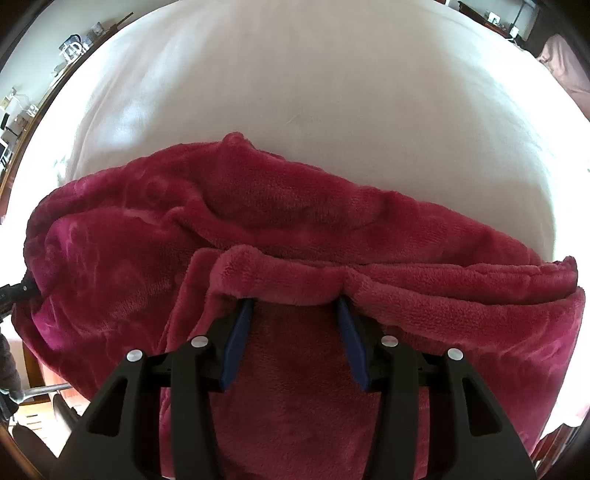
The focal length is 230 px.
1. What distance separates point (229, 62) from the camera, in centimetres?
around 23 centimetres
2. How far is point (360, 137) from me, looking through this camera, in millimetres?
around 201 millimetres
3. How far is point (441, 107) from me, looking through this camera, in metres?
around 0.20 metres
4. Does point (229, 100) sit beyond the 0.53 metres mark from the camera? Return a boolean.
false
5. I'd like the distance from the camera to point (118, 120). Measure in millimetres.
around 257 millimetres
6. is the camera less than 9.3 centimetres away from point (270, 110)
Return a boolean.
false
